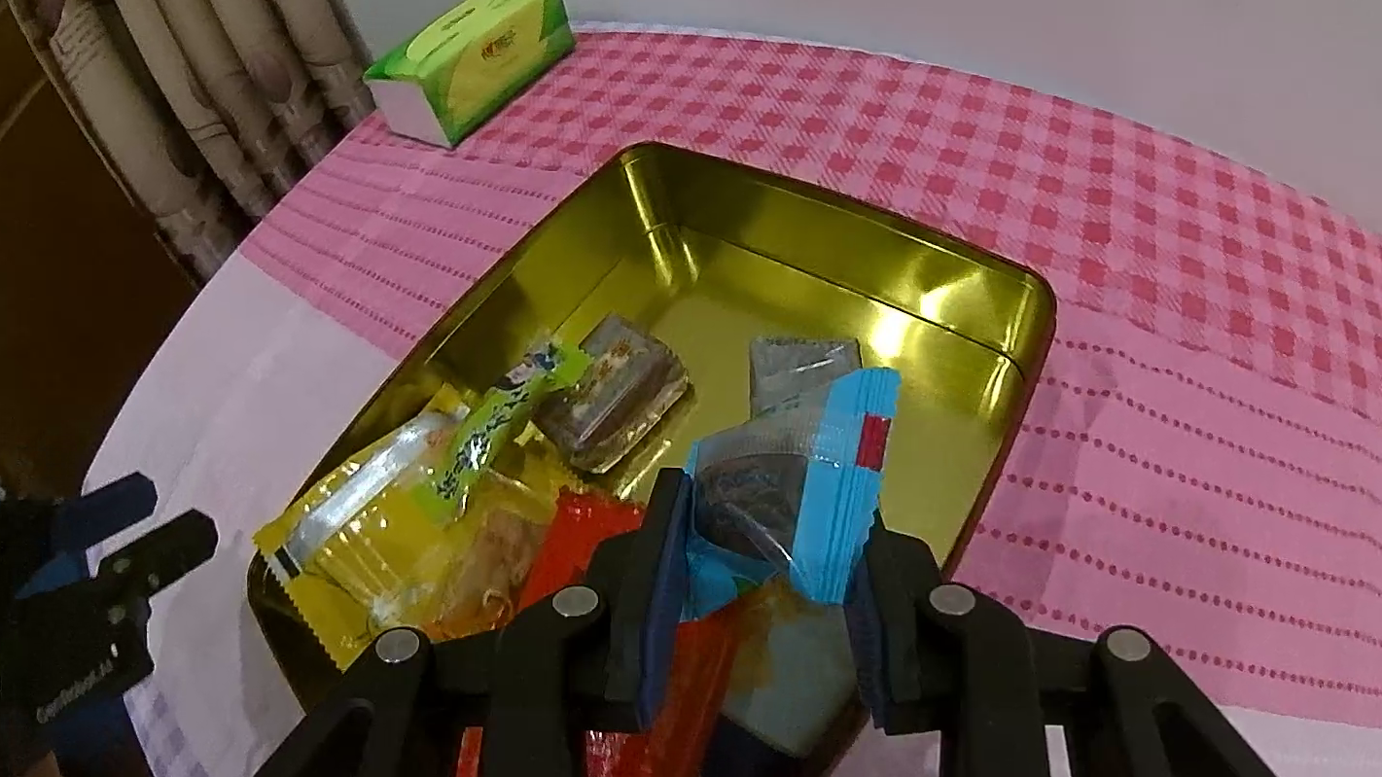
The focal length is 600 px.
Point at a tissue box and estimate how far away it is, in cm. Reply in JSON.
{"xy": [440, 84], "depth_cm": 31.7}
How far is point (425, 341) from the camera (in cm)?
18.0
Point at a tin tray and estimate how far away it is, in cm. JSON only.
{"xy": [715, 255], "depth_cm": 24.8}
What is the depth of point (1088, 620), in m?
0.145
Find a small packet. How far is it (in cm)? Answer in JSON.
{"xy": [634, 381], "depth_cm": 19.2}
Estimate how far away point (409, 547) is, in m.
0.146
